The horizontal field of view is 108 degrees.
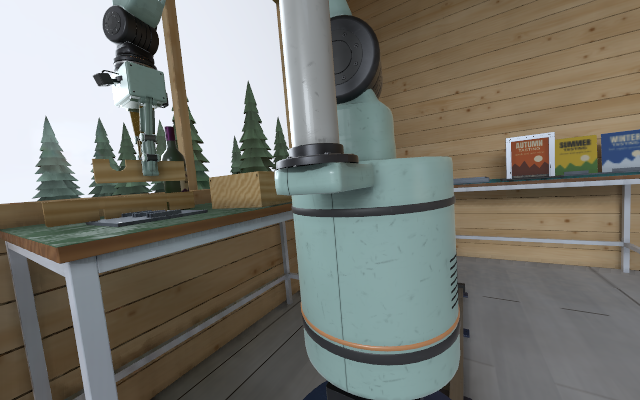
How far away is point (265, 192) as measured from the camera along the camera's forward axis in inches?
27.18

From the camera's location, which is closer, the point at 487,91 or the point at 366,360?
the point at 366,360

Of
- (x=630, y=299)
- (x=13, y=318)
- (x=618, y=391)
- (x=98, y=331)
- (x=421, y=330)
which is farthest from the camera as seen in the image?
(x=630, y=299)

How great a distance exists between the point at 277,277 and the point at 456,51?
256.3 centimetres

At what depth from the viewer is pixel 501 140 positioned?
2091mm

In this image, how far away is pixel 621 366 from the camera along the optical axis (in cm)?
96.2

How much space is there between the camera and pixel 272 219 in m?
0.684

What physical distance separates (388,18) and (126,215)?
2967 millimetres

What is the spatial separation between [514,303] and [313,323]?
1.704 m

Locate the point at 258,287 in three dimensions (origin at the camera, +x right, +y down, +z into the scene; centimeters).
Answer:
(-40.2, 57.2, 152.2)

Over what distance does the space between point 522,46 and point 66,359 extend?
3350 mm

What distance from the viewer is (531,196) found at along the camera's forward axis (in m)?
2.025

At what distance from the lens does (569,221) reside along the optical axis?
191.9 centimetres

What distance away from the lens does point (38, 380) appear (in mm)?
690

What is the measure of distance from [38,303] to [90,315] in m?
0.695

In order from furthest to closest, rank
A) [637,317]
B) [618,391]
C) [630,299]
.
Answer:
[630,299] > [637,317] > [618,391]

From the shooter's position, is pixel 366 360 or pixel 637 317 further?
pixel 637 317

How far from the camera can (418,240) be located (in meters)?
0.315

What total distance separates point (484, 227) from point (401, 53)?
6.386ft

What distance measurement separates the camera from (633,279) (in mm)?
1637

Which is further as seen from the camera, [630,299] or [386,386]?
[630,299]

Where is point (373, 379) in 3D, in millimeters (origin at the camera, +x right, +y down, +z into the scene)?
(76, 254, 329)

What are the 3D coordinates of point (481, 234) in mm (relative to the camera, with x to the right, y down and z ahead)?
(1555, 332, 2244)
